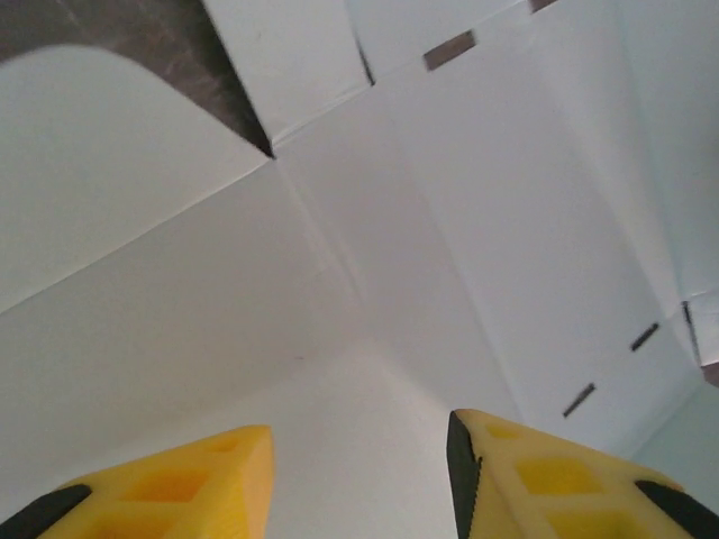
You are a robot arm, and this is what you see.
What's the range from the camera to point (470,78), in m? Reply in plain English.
0.136 meters or so.

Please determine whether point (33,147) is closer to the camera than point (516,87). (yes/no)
Yes.

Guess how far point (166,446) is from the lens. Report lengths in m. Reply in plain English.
That's 0.115 meters.

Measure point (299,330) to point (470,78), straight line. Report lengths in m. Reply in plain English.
Just about 0.093 meters.

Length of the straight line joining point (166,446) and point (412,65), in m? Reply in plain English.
Roughly 0.125 meters.

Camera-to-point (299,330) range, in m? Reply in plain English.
Depth: 0.126 meters.

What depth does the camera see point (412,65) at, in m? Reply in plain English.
Depth: 0.127 meters.

